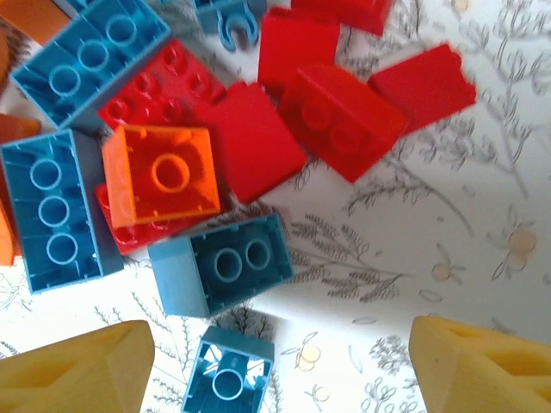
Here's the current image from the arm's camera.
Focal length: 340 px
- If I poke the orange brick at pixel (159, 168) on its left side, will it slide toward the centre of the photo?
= yes
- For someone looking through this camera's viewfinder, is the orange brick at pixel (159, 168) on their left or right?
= left
